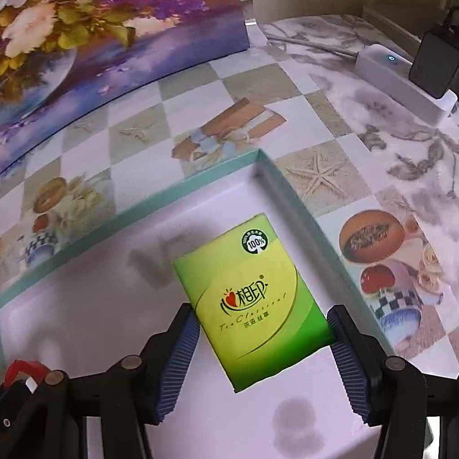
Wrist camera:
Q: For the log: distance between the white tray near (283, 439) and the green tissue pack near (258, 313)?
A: About 10.8 centimeters
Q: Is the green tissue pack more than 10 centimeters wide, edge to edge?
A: No
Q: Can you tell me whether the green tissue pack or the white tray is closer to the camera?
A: The green tissue pack
